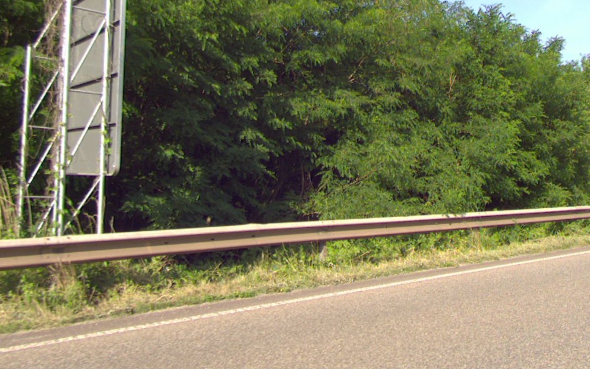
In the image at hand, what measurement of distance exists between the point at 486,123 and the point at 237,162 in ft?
22.3

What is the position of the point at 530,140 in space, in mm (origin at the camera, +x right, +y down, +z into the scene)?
(7069, -1264, 18086)

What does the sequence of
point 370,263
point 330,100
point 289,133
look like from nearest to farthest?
point 370,263 → point 330,100 → point 289,133

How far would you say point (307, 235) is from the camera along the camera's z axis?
347 inches

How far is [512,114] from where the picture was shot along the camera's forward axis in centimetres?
1662

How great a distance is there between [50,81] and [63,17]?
4.63ft

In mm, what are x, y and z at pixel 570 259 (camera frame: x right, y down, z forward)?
(4683, 1225, 10284)

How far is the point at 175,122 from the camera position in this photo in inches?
495

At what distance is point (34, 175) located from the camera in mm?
8868

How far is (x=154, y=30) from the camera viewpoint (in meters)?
12.3

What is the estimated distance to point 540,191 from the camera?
18647 mm

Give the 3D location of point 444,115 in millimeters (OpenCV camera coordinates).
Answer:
(4159, -1859, 16772)

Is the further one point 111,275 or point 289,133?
point 289,133

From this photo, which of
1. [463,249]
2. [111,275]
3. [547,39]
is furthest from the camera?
[547,39]

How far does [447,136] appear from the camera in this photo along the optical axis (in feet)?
55.0

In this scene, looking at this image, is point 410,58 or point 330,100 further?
point 410,58

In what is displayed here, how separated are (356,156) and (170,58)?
18.9 feet

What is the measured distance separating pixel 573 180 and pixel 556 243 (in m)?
8.41

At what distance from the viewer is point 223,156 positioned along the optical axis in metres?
13.4

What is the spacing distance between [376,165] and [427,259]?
15.9 ft

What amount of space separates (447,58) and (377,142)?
3.67 meters

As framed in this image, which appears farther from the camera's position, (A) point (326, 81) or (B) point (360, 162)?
(A) point (326, 81)

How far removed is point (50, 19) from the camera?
10.1 m
